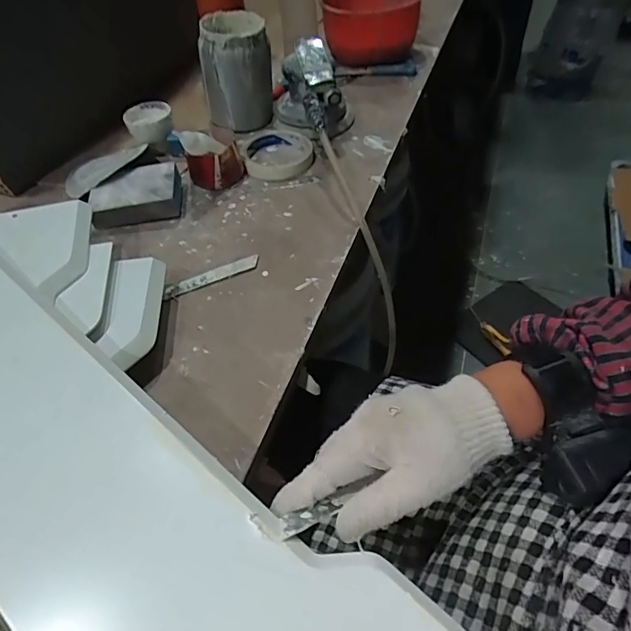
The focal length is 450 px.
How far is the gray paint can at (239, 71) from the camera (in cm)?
61.1
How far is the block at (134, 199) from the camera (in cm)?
52.3
